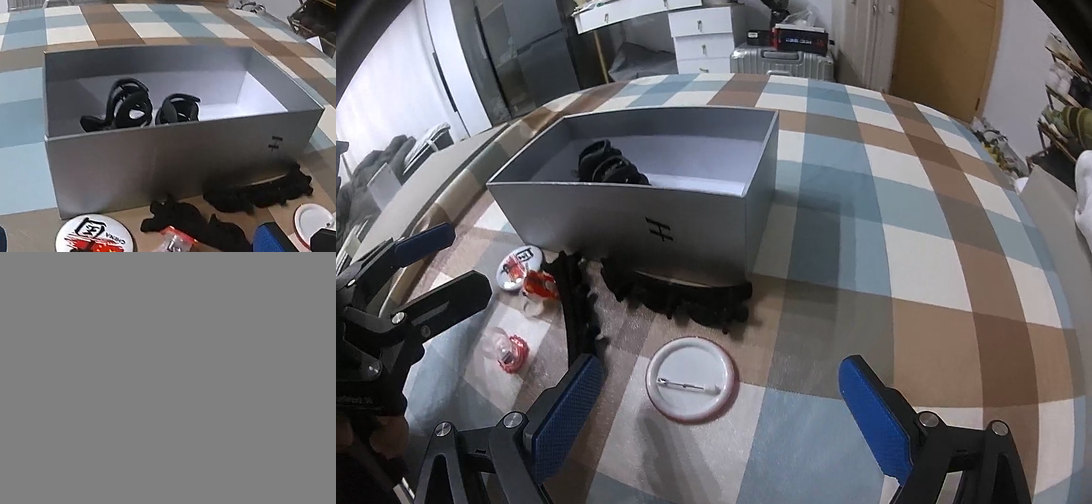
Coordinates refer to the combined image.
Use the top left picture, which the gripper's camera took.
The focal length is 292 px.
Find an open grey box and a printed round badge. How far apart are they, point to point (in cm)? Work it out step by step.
Open grey box: pixel (177, 152), depth ≈ 15.4 cm
Printed round badge: pixel (95, 245), depth ≈ 15.2 cm
Difference across the image ≈ 6.8 cm
Depth difference = 15.4 - 15.2 = 0.2 cm
Total distance = √(difference across the image² + depth difference²) = √(6.8² + 0.2²) = 6.8 cm
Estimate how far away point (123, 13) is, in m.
0.472
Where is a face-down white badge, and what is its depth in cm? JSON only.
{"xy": [313, 223], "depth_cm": 17.3}
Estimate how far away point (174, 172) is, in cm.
16.6
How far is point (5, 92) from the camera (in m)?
0.269
